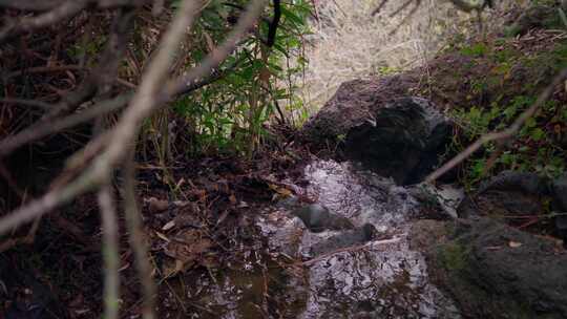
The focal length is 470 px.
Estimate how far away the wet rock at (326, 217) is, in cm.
242.6
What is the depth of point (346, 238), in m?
2.223
